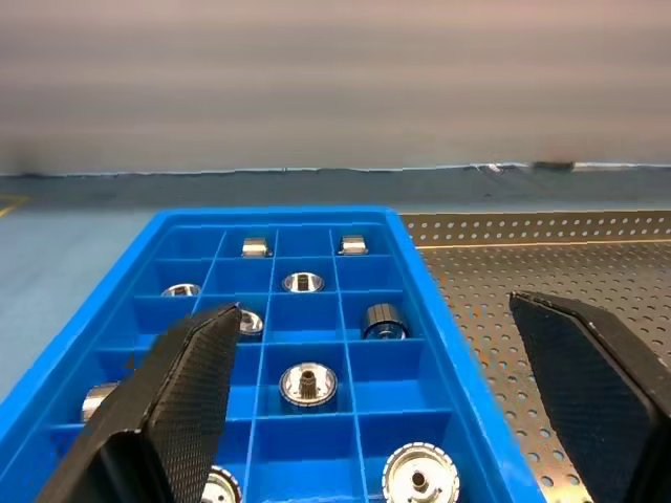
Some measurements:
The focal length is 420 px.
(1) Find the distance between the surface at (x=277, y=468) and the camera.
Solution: 21.9 centimetres
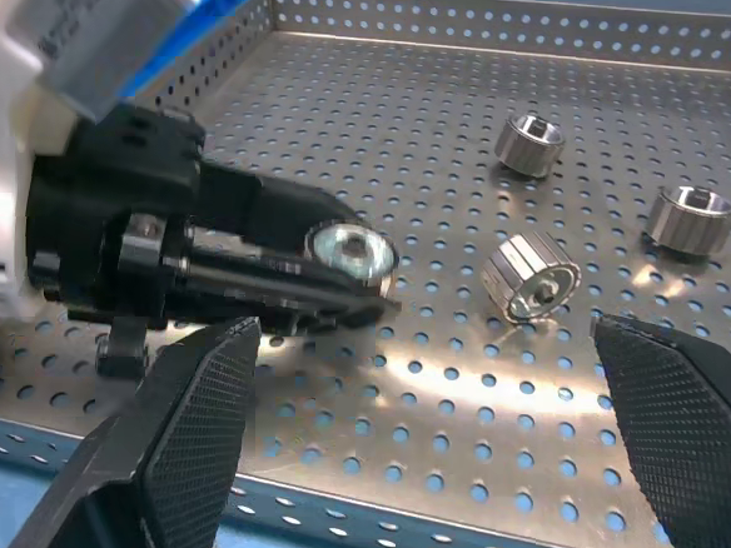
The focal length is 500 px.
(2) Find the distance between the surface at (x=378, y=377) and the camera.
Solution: 20.8 centimetres
